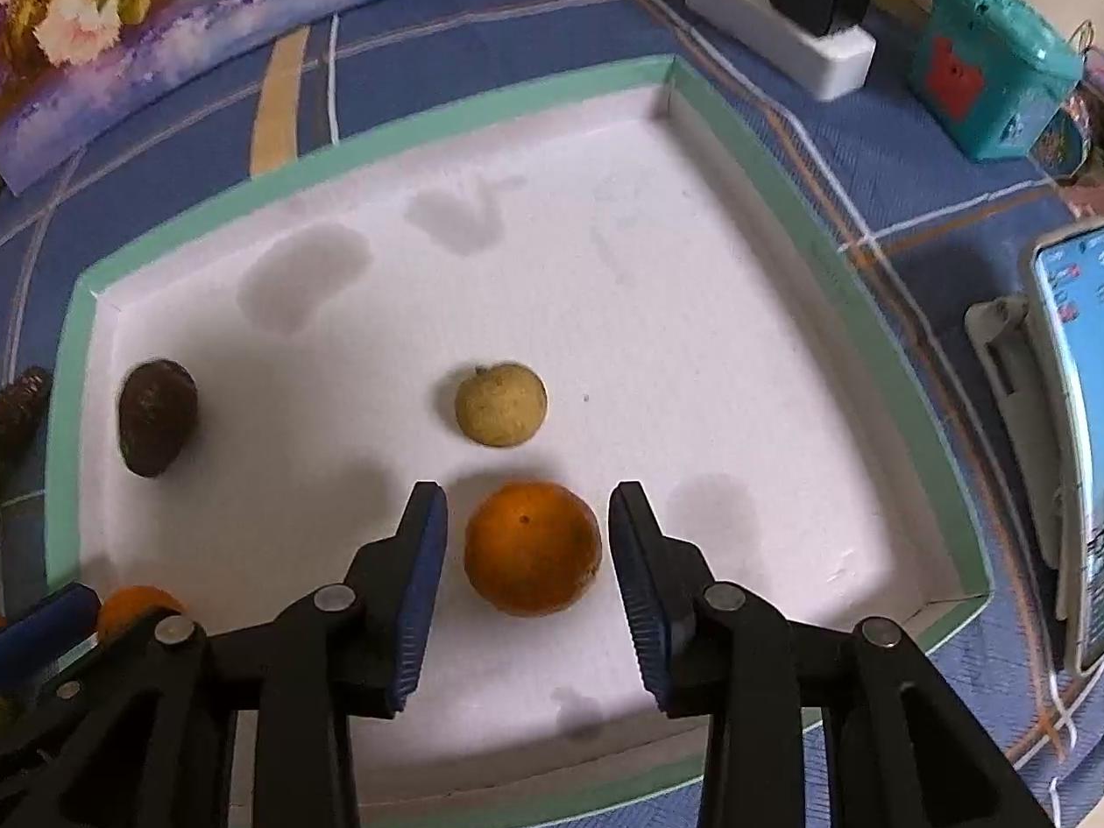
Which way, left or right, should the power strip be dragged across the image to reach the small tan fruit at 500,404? Left
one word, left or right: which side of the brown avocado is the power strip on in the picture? Right
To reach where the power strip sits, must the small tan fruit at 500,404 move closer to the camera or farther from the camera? Farther
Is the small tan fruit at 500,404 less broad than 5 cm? Yes
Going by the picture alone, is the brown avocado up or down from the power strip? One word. Down
